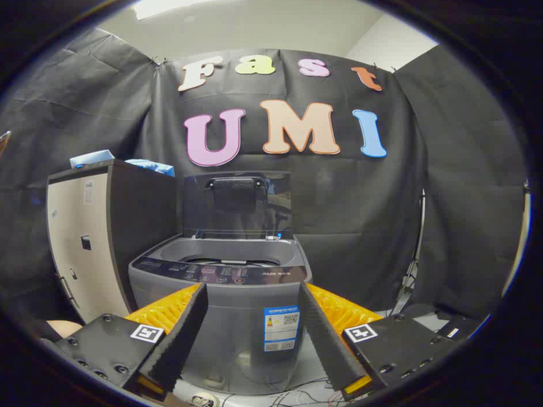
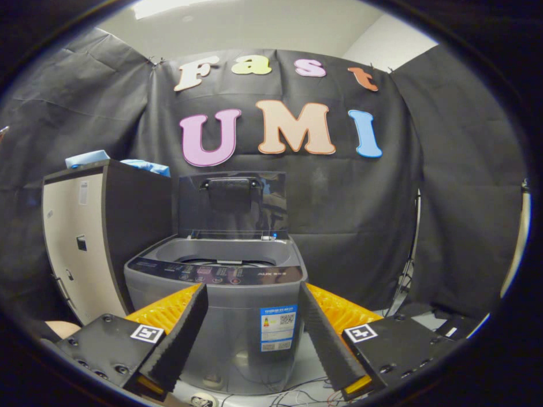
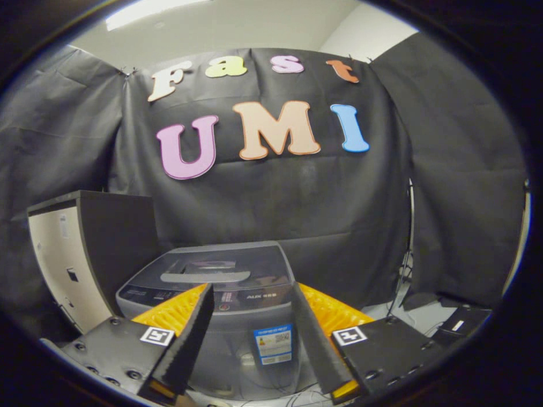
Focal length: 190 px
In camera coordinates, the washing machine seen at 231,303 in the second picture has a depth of 22.2 centimetres.
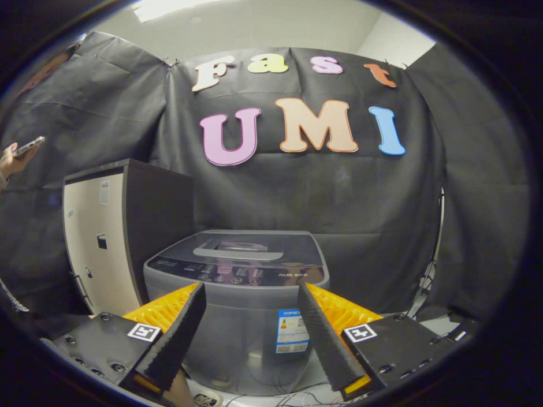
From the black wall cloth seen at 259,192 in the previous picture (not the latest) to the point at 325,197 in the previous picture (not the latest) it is 25.7 centimetres.
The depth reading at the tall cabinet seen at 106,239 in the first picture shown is 24.0 centimetres.
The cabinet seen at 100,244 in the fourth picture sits 26.4 centimetres from the camera.
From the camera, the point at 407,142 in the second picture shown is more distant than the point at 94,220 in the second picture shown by 50.2 centimetres.
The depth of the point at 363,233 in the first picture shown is 71.2 centimetres.
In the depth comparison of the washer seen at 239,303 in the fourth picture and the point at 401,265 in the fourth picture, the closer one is the washer seen at 239,303 in the fourth picture.
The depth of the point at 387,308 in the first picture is 70.6 centimetres.
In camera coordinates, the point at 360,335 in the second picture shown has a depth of 6.3 centimetres.
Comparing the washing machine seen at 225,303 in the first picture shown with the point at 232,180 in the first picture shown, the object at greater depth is the point at 232,180 in the first picture shown.
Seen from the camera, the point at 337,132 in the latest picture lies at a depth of 67.9 centimetres.
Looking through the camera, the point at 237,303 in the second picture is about 22.3 centimetres away.
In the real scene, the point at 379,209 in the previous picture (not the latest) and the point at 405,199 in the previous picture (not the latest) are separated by 19.0 centimetres, point to point.
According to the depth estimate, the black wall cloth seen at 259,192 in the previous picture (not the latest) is 70.8 centimetres from the camera.
